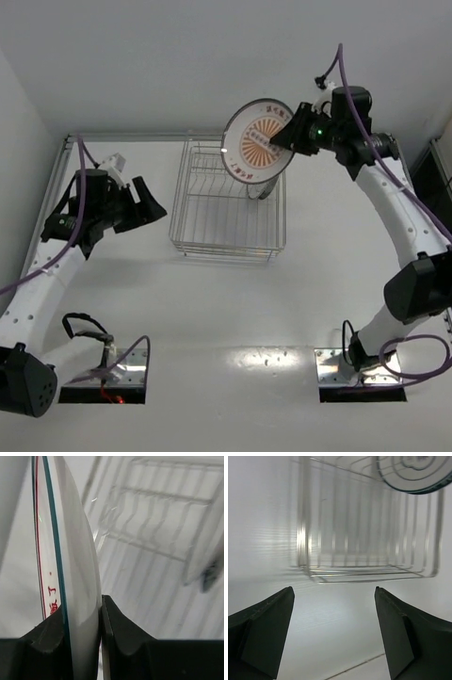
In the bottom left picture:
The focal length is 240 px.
Checking: how far is the orange-centred plate at (71, 556) from my camera right now in cm? No need to be exact. Spell it out. -> nine centimetres
For this image, determine the depth of the spot at pixel (217, 555). Use cm. No need to be exact. Spell it out. -> forty-one centimetres
What's the z-distance of the dish rack at (148, 532) from the camera in cm? No need to be exact. Spell it out. -> forty-eight centimetres
Along the viewing direction, how far away is the spot at pixel (167, 544) in cm? No need to be exact. Spell it out. -> forty-six centimetres
Is the gap between the camera and the spot at pixel (149, 559) smaller than 20 centimetres? True or false? -> false
what depth is the spot at pixel (146, 567) at
Use cm. No need to be exact. Spell it out. -> forty-eight centimetres
For this image, determine the depth of the spot at pixel (115, 492). Use cm. No need to be exact. Spell it out. -> fifty-four centimetres
Looking at this photo, what's the depth of the spot at pixel (96, 602) in cm? No need to be exact. Spell it out. -> eleven centimetres
